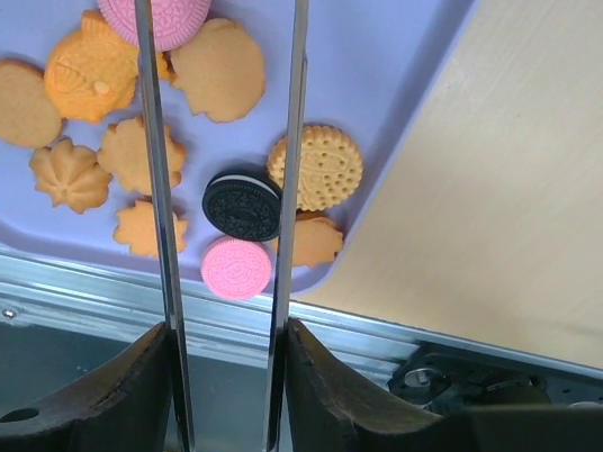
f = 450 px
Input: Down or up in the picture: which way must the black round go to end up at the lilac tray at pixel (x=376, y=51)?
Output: up
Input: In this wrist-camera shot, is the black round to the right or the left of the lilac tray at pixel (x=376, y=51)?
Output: left
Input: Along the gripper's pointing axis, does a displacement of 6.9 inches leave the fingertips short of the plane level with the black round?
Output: no
